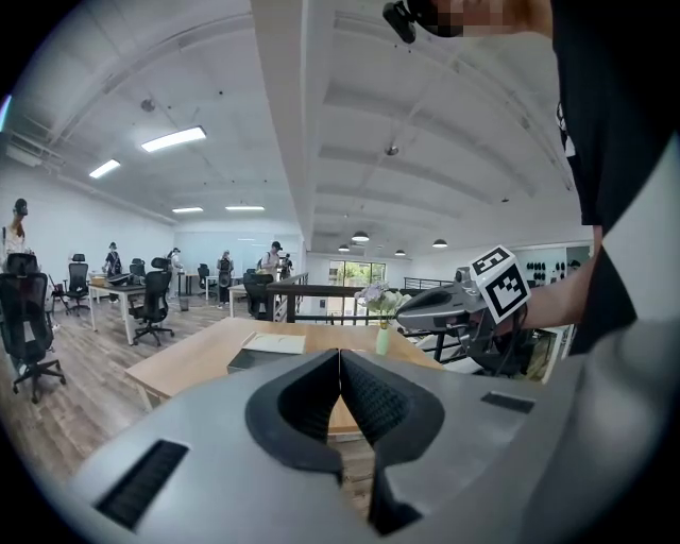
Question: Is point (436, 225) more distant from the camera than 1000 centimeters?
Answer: no

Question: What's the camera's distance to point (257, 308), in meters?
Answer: about 2.323 meters

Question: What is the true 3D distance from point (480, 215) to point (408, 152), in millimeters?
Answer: about 4214 millimeters

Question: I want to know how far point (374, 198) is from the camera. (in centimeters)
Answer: about 472.0 centimeters

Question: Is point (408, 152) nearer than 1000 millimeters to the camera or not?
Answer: no

